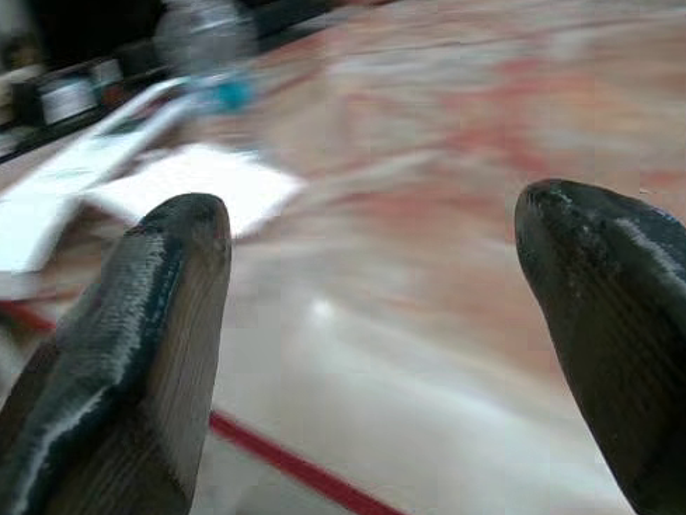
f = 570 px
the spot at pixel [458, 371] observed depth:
22 centimeters
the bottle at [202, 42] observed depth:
38 centimeters
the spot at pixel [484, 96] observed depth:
49 centimeters
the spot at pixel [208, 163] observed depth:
38 centimeters
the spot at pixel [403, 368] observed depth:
23 centimeters
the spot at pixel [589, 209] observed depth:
8 centimeters
